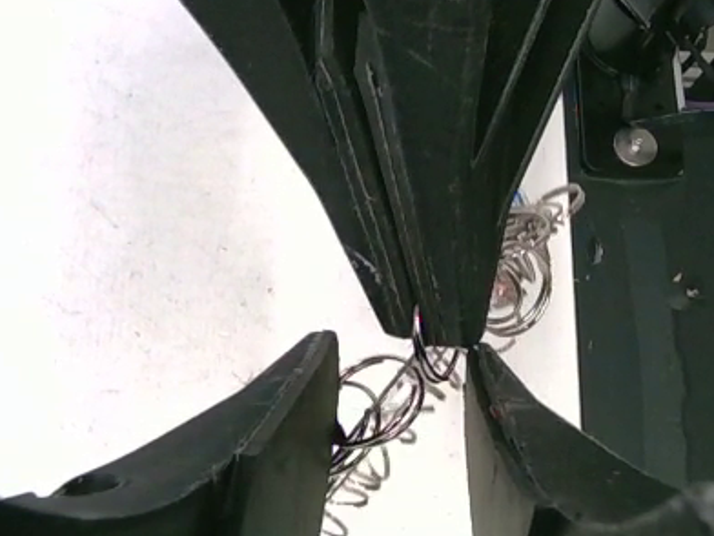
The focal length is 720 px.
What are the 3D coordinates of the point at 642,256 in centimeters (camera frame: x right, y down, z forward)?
(18.4, -0.8, 44.8)

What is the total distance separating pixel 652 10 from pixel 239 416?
378 millimetres

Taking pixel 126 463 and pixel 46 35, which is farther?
pixel 46 35

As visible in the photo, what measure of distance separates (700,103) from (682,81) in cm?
2.1

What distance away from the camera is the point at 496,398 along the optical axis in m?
0.105

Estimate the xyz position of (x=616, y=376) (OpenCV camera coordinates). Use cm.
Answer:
(15.9, 6.6, 42.5)

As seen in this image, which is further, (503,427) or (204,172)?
(204,172)

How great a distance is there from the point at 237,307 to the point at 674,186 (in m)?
0.295

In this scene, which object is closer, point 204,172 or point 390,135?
point 390,135

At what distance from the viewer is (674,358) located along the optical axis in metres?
0.428

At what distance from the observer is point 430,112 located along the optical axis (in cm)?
9.5

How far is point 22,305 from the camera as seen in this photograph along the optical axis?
447mm

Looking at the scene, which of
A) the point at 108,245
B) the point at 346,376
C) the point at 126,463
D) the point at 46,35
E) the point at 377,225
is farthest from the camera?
the point at 46,35

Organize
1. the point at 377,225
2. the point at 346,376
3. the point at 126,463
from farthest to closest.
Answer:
the point at 346,376, the point at 377,225, the point at 126,463

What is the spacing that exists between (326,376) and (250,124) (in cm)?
37.5

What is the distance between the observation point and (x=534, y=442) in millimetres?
89

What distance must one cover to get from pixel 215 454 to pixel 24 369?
393mm

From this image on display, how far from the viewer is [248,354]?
435 millimetres

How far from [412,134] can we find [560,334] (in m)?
0.362

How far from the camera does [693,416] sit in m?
0.417

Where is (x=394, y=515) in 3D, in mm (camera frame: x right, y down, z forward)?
(22, 140, 406)

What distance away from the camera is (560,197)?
458mm

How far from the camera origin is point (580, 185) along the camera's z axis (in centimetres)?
46.5
